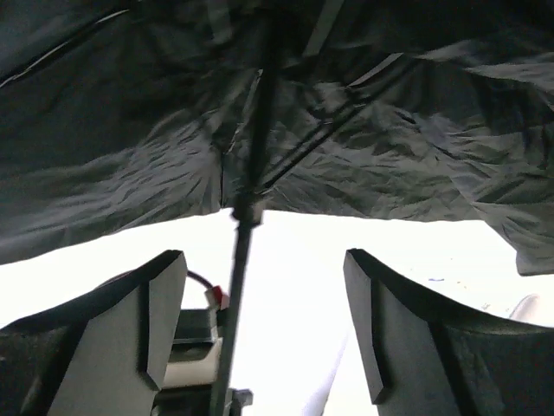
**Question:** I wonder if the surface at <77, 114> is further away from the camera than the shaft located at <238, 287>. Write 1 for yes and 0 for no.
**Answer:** 1

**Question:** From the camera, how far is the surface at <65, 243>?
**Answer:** Approx. 35.6 cm.

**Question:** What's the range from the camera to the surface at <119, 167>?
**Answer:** Approx. 29.4 cm.

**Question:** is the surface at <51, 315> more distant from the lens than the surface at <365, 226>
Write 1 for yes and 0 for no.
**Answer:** 0

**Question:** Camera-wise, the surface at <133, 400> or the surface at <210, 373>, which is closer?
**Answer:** The surface at <133, 400>.

